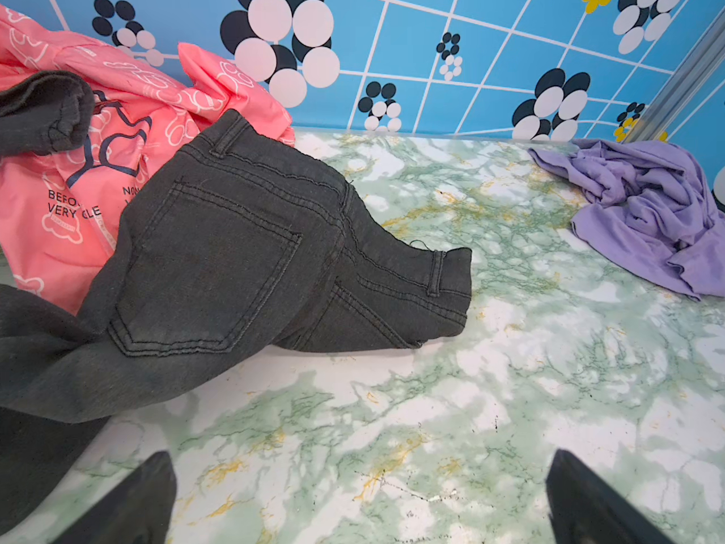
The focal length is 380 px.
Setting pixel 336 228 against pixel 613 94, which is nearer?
pixel 336 228

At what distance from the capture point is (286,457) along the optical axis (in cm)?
30.3

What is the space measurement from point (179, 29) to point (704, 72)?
88.0 centimetres

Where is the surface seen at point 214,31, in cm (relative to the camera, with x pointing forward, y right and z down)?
(48.1, -19.3, -29.4)

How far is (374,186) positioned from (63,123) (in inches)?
13.67

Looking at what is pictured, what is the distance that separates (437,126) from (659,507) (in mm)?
559

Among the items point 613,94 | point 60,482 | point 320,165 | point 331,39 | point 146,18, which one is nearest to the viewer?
point 60,482

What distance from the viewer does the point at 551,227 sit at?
1.843ft

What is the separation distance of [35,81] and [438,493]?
0.49 metres

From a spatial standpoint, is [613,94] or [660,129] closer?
[613,94]

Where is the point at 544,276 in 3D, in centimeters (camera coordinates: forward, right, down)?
(49.5, 23.2, 0.4)

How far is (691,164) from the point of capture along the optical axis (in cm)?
58.2

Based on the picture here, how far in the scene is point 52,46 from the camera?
1.178 ft

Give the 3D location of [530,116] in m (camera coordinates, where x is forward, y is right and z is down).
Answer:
(0.709, 0.313, -0.272)

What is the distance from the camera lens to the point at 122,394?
214 millimetres

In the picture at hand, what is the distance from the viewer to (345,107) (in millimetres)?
606

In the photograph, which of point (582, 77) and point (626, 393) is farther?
point (582, 77)

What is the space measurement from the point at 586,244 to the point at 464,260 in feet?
0.85

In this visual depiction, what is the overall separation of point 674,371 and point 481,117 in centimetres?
46.0

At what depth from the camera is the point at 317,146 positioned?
0.55 metres

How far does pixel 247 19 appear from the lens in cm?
48.1

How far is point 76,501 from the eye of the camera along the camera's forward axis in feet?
0.84

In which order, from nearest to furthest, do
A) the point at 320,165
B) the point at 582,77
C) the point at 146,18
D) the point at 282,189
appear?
the point at 282,189 → the point at 320,165 → the point at 146,18 → the point at 582,77
